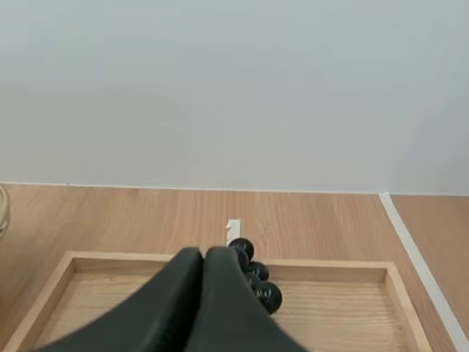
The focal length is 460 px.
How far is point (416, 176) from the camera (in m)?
0.51
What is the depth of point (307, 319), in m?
0.32
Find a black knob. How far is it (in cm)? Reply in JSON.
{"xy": [256, 268], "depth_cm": 33.8}
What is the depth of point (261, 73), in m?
0.46
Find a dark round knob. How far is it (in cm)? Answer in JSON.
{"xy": [269, 293], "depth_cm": 28.5}
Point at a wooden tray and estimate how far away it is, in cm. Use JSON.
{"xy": [347, 311], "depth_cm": 33.2}
